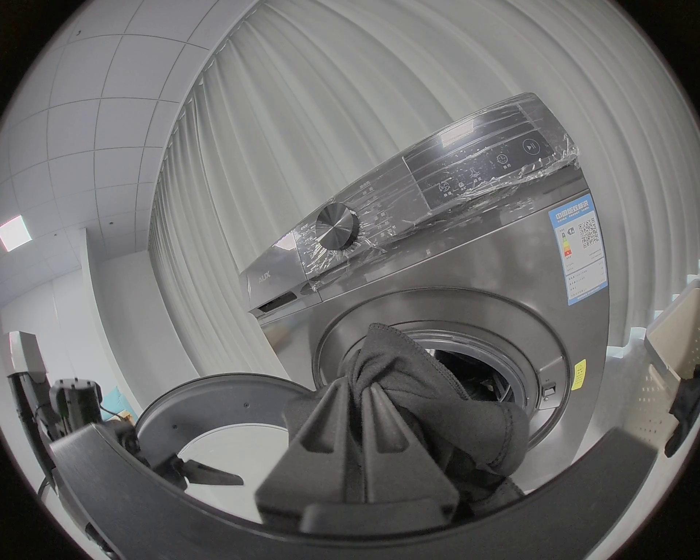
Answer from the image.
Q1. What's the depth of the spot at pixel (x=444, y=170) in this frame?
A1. Around 6.6 inches.

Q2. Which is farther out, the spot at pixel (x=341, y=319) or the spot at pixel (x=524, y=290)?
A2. The spot at pixel (x=341, y=319).

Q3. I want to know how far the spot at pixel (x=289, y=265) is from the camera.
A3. Around 11.5 inches.

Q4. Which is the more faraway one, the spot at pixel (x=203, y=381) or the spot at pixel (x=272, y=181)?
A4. The spot at pixel (x=272, y=181).

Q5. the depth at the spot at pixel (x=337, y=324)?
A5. Around 11.7 inches.

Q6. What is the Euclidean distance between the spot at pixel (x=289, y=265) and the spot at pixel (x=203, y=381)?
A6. Around 9.8 inches.

